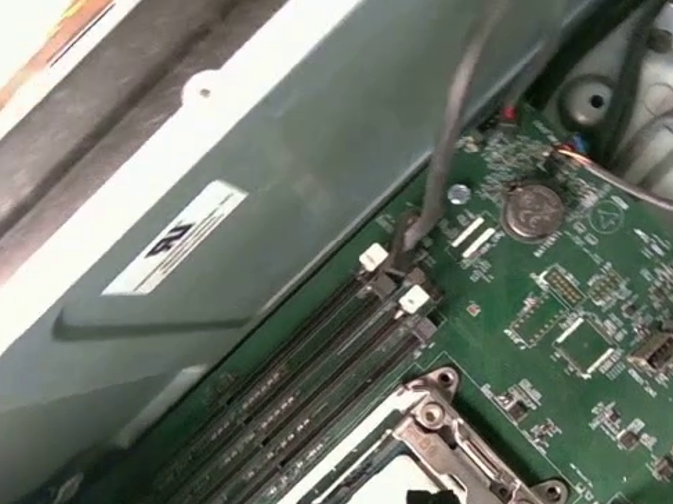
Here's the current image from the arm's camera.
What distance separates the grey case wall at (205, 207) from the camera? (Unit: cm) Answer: The depth is 10.5 centimetres.
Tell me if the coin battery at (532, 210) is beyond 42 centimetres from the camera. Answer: nope
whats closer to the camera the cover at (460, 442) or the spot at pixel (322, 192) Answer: The spot at pixel (322, 192), it seems.
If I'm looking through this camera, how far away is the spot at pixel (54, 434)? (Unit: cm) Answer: The depth is 16.0 centimetres.
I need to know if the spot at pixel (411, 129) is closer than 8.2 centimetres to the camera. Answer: nope
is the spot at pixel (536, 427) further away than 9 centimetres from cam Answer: yep
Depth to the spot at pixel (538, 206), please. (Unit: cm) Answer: I'd estimate 19.6 centimetres.
